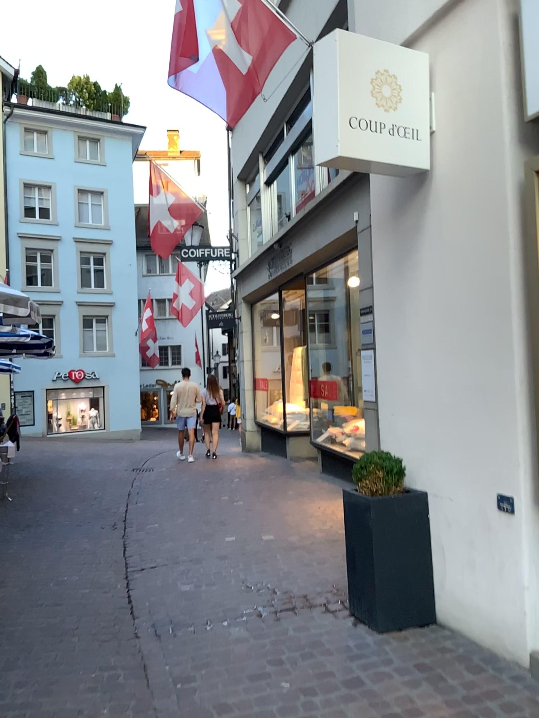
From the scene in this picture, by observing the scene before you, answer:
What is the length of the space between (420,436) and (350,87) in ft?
6.11

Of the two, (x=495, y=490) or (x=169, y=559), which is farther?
(x=169, y=559)

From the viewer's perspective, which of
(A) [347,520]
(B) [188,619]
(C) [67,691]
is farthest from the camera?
(B) [188,619]

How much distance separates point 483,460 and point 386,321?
3.63 ft

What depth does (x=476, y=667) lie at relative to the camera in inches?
116

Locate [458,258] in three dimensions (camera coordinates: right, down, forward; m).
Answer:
(0.94, -0.50, 3.19)

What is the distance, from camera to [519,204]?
2.84m

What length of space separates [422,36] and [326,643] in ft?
10.6

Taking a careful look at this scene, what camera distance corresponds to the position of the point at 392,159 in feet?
10.6

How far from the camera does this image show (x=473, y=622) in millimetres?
3181

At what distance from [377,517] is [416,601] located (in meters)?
0.52

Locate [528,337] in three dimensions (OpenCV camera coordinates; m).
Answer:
(1.12, -0.10, 2.79)

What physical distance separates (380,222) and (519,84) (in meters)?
1.18

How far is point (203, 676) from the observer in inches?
118

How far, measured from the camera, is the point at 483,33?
2.95 meters

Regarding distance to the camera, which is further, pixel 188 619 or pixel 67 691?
pixel 188 619

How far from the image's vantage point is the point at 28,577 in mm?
4468

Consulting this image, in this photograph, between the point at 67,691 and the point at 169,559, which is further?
the point at 169,559

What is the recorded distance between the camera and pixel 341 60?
310 centimetres

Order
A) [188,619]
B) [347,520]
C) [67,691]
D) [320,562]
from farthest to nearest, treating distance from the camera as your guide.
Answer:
[320,562]
[188,619]
[347,520]
[67,691]

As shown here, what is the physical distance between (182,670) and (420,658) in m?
1.13

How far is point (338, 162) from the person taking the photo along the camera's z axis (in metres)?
3.16

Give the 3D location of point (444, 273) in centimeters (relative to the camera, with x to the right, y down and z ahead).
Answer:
(90, -44, 331)
